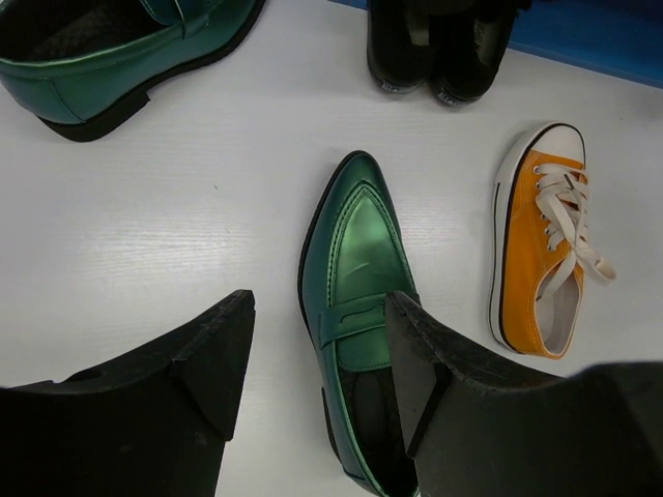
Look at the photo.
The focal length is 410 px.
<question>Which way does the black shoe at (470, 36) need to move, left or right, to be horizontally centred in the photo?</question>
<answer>left</answer>
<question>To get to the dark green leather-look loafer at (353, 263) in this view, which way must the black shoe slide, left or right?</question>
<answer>left</answer>
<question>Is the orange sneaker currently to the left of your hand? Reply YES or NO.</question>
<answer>NO.</answer>
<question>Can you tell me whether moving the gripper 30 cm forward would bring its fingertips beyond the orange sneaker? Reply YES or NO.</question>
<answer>YES.</answer>
